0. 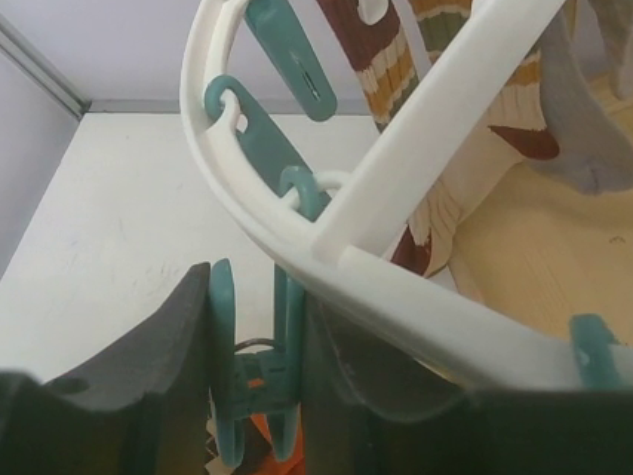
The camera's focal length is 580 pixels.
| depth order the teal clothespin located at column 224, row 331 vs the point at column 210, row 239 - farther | the point at column 210, row 239 |
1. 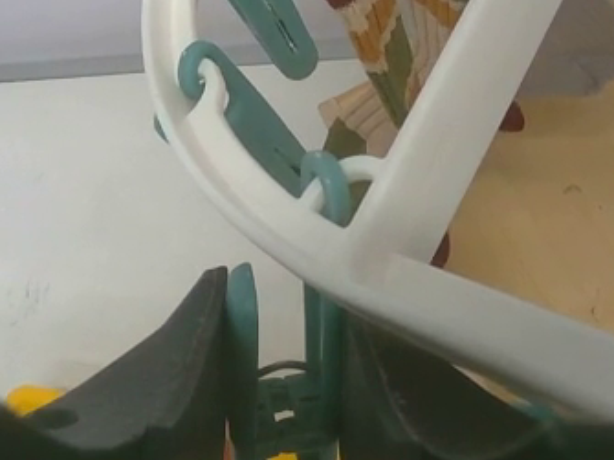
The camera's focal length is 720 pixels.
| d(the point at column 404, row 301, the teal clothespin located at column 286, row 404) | 32 millimeters |
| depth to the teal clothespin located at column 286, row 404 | 133 millimeters |
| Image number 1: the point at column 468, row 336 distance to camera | 116 millimeters |
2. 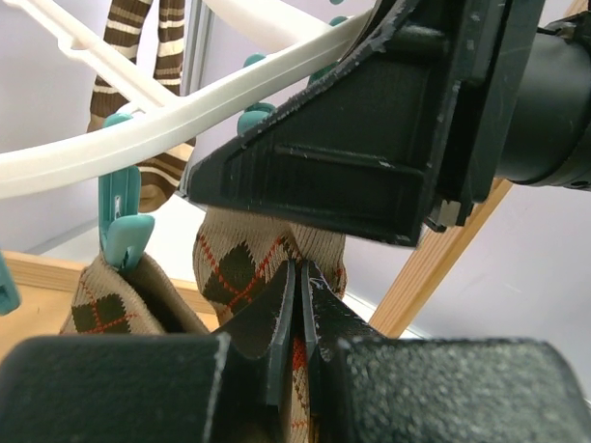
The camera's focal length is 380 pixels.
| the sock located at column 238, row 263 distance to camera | 165 millimeters |
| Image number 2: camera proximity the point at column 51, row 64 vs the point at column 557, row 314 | the point at column 51, row 64 |
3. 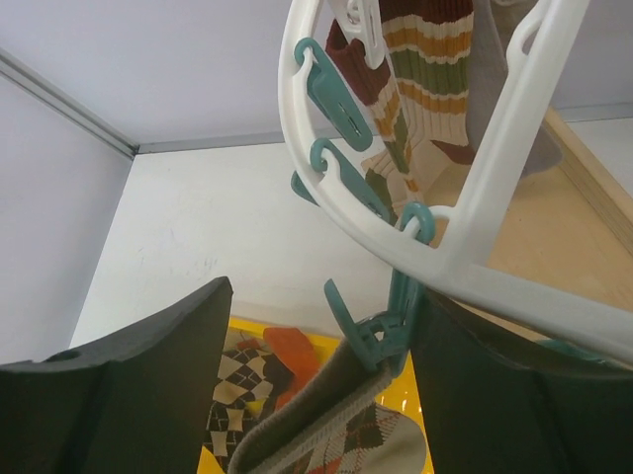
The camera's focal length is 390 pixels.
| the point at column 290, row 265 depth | 595 millimeters |
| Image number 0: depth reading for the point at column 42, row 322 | 706 millimeters |
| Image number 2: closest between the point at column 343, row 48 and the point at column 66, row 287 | the point at column 343, row 48 |
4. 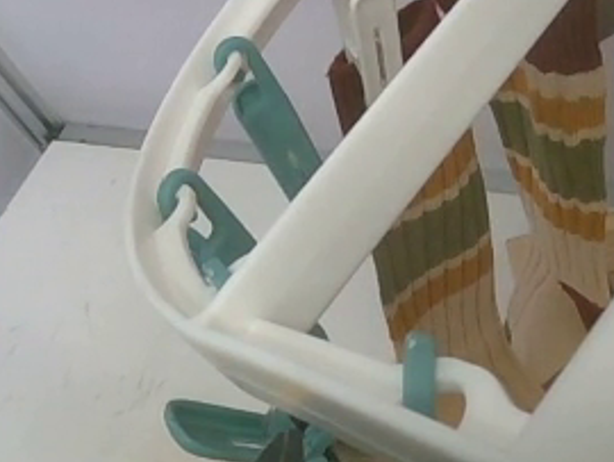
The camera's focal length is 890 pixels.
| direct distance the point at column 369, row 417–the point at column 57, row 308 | 727 millimeters |
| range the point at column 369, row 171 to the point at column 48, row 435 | 622 millimeters |
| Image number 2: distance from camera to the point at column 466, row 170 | 114 millimeters |
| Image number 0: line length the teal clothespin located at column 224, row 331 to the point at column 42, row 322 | 676 millimeters |
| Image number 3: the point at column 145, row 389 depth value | 79 millimeters |
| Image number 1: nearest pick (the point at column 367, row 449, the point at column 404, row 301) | the point at column 367, row 449 |
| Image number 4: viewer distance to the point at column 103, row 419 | 699 millimeters |
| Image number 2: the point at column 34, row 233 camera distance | 595 millimeters |
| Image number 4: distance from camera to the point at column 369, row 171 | 154 millimeters |
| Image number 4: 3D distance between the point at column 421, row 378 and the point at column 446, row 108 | 62 millimeters |
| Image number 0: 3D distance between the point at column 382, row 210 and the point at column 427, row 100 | 27 millimeters |
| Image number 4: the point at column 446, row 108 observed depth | 161 millimeters |
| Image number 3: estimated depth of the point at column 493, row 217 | 123 millimeters |
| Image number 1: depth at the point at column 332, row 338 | 127 millimeters |
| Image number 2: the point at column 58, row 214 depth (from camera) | 620 millimeters |
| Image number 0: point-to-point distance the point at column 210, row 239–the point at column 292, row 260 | 569 millimeters |
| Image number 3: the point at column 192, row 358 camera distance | 107 millimeters |
